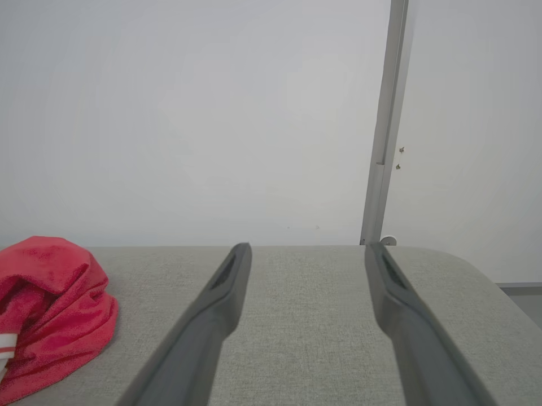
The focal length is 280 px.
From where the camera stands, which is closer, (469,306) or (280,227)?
(469,306)

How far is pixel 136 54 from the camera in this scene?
1.599ft

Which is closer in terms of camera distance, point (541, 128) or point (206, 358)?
point (206, 358)

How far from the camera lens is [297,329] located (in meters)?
0.28

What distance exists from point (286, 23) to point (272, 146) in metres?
0.21

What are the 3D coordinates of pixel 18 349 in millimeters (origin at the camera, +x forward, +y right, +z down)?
(234, -202, 117)

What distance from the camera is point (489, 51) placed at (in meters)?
0.52

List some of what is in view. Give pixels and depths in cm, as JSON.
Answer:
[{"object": "garment", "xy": [36, 292], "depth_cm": 25.2}]

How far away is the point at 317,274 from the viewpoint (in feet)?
1.22

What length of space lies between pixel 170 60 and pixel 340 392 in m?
0.53

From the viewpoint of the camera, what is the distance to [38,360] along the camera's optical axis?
23.0cm

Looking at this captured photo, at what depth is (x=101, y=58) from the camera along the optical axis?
0.49 m

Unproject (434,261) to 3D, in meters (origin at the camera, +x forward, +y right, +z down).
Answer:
(0.410, 0.255, 0.092)

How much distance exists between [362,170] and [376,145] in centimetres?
6.1

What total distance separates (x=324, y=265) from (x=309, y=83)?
0.33m

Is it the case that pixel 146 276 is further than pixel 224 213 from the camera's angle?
No

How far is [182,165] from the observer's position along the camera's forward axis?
563 millimetres

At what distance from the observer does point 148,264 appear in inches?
15.85
